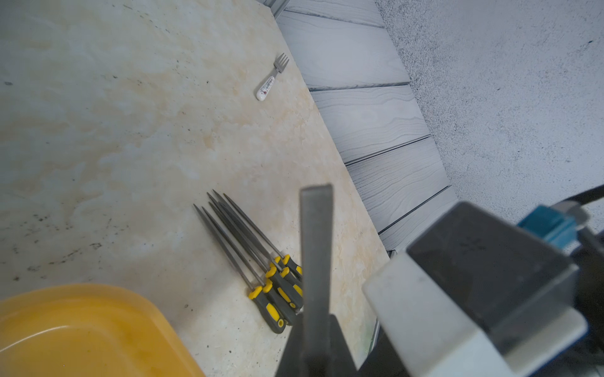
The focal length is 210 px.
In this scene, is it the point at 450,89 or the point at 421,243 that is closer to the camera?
the point at 421,243

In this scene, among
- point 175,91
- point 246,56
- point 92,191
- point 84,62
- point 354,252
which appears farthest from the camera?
point 354,252

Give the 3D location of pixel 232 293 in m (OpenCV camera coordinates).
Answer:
(-0.083, 0.102, 0.236)

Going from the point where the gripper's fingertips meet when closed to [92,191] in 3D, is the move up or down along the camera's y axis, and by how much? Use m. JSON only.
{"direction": "up", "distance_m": 0.054}

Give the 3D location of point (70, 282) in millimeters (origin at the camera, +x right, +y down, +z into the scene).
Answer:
(-165, 56, 146)

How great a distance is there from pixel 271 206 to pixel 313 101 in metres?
0.354

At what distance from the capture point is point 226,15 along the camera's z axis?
38.0cm

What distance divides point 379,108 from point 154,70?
1.579 ft

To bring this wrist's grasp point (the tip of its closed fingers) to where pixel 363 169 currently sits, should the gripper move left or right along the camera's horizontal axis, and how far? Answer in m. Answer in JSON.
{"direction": "right", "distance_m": 0.160}

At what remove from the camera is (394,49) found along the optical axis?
1.690 ft

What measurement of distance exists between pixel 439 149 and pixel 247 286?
60.2 centimetres

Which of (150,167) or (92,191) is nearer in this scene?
(92,191)

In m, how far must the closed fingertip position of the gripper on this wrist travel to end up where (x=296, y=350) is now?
0.028

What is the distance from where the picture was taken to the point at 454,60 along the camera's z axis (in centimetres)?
51.5

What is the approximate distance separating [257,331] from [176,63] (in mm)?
328

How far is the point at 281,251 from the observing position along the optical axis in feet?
1.020

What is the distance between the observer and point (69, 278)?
5.78 inches

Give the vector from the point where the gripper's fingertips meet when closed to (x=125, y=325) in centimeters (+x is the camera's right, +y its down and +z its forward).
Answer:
(-12.5, 3.3, 5.0)

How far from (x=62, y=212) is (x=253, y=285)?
179 mm

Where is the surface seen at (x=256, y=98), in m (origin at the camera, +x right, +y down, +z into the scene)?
(-0.090, -0.164, 0.378)

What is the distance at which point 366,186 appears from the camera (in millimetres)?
611

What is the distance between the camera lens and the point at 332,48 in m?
0.522

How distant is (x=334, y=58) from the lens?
528 mm

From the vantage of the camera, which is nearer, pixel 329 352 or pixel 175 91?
pixel 329 352

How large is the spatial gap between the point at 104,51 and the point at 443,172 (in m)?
0.699

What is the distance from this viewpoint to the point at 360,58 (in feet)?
1.712

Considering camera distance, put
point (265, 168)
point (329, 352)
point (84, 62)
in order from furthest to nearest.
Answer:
point (265, 168)
point (84, 62)
point (329, 352)
